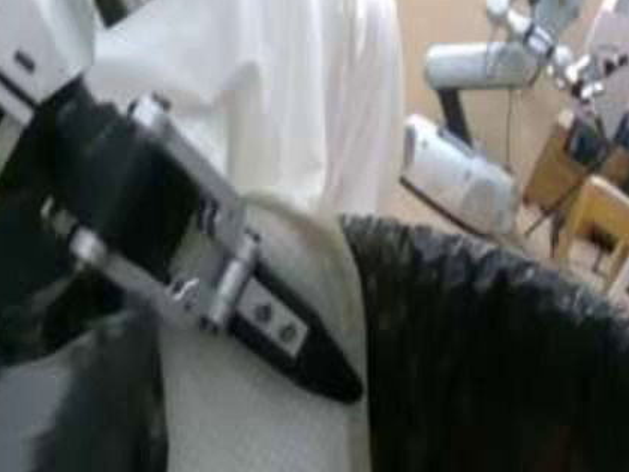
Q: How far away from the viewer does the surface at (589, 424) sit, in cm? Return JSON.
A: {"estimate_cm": 23.2}
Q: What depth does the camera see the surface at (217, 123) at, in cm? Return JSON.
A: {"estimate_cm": 50.4}
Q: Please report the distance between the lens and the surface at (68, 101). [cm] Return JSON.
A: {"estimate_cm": 21.4}
